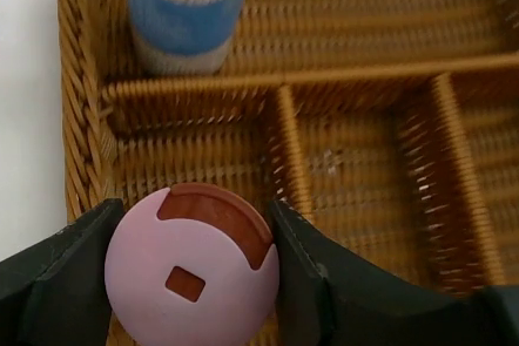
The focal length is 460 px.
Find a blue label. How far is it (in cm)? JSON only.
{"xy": [184, 29], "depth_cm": 21.2}
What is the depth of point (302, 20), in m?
0.296
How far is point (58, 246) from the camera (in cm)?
9.9
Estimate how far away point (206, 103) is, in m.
0.238
